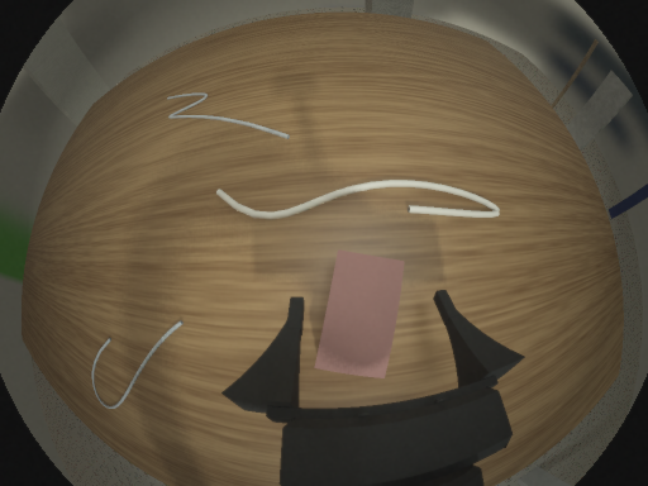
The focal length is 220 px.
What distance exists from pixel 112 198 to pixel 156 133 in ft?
0.425

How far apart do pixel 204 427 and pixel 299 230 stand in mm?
218

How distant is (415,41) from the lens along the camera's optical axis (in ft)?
1.040

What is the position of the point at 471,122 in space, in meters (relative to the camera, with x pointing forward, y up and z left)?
(0.224, 0.171, -0.209)

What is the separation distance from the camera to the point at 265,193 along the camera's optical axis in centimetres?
20.0

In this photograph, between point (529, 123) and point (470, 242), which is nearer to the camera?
point (470, 242)

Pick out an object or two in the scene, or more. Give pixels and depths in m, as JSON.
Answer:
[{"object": "block", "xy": [361, 315], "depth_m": 0.135}]

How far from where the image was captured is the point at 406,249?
6.95 inches

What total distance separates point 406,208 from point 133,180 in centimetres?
36.8

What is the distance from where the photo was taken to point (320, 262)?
6.99 inches

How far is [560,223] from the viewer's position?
0.173 metres

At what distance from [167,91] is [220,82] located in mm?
166

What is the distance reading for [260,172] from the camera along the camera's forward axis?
0.683 feet

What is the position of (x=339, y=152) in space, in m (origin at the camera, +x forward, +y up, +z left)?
(0.210, 0.093, -0.016)

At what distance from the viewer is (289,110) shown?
0.237 metres

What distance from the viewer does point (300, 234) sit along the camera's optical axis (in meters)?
0.186

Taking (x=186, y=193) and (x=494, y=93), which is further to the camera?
(x=494, y=93)
